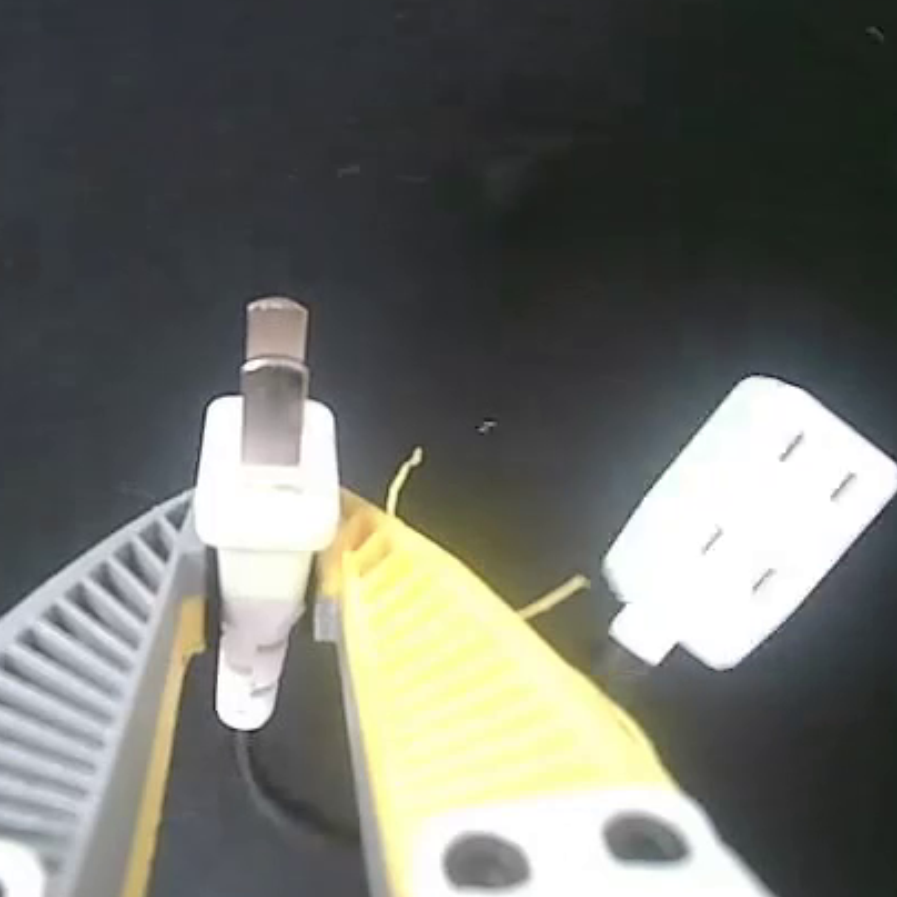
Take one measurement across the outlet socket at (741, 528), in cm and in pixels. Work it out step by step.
Real span ≈ 5.9 cm
Opposite edges: (635, 656), (836, 416)
Apparent span = √((836 − 635)² + (656 − 416)²) = 313 px
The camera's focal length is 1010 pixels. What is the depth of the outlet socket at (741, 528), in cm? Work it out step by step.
Distance from the camera = focal length × real span / apparent span = 1010 × 5.9 / 313 = 19.0 cm
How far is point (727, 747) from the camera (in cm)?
20.5
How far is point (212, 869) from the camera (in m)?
0.206
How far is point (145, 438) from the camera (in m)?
0.200
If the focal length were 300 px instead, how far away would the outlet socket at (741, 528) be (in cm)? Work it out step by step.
Distance from the camera = focal length × real span / apparent span = 300 × 5.9 / 313 = 5.7 cm
